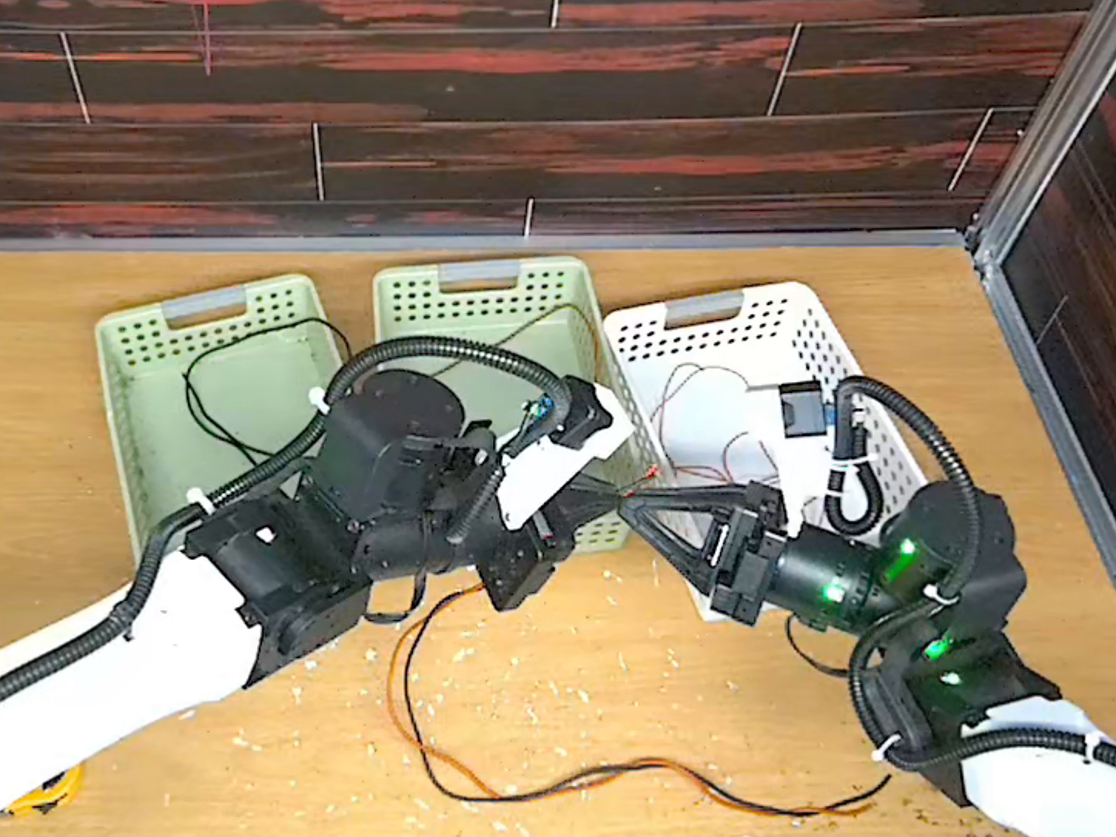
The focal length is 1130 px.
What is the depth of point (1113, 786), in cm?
53.5
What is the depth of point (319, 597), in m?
0.57
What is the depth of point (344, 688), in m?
0.92
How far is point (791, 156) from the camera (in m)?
1.17
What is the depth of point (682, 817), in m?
0.85
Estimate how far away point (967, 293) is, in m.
1.18
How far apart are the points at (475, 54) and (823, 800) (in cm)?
69.3
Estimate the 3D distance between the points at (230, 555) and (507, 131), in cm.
67.7
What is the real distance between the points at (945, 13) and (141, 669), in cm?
92.6
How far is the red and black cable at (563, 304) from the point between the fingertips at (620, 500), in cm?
39.9
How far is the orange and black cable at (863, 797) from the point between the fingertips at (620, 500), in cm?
33.6
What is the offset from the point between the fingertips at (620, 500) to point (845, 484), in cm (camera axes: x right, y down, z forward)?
13.0, -1.6, -4.6
